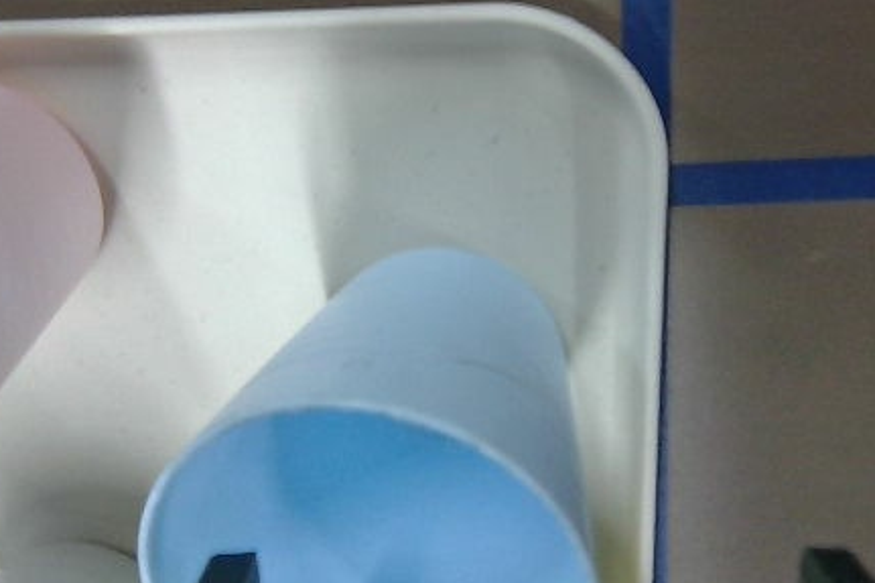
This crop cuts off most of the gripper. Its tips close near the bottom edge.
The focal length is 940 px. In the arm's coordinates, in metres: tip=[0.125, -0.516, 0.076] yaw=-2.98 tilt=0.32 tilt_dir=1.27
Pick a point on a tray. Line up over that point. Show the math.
Tray: pixel (275, 149)
Spot straight below the gripper: (553, 387)
Offset right in the image ~ -0.066 m
Offset up in the image ~ 0.051 m
Image right, in the arm's axes = (cos(yaw), sin(yaw)) = (cos(-2.98), sin(-2.98)) = (-0.987, -0.161)
Image up, in the arm's axes = (-sin(yaw), cos(yaw)) = (0.161, -0.987)
Move = offset right * image right + offset up * image up = -0.066 * (-0.987, -0.161) + 0.051 * (0.161, -0.987) = (0.073, -0.040) m
Target = tip + move = (0.125, -0.516) + (0.073, -0.040) = (0.198, -0.556) m
Distance to move = sqrt(0.073**2 + (-0.040)**2) = 0.083 m
Lined up already (within 0.02 m)? 0.083 >= 0.02, so no
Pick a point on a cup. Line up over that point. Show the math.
Cup: pixel (405, 541)
Spot straight below the gripper: (553, 387)
Offset right in the image ~ -0.029 m
Offset up in the image ~ -0.022 m
Image right, in the arm's axes = (cos(yaw), sin(yaw)) = (cos(-2.98), sin(-2.98)) = (-0.987, -0.161)
Image up, in the arm's axes = (-sin(yaw), cos(yaw)) = (0.161, -0.987)
Move = offset right * image right + offset up * image up = -0.029 * (-0.987, -0.161) + (-0.022) * (0.161, -0.987) = (0.025, 0.026) m
Target = tip + move = (0.125, -0.516) + (0.025, 0.026) = (0.150, -0.490) m
Distance to move = sqrt(0.025**2 + 0.026**2) = 0.036 m
Lined up already (within 0.02 m)? 0.036 >= 0.02, so no
